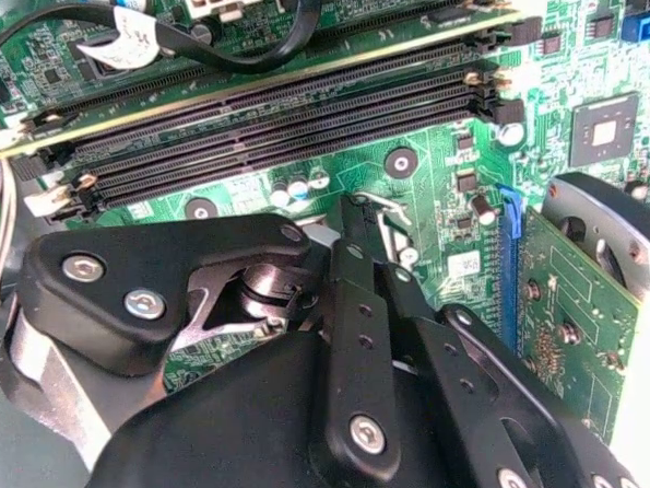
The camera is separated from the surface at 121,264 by 8 centimetres.
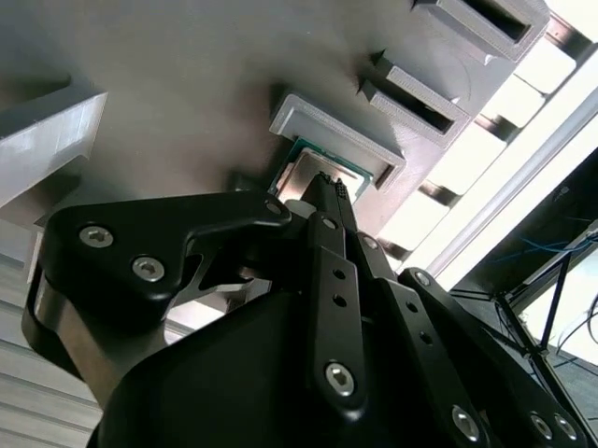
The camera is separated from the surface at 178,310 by 23 centimetres.
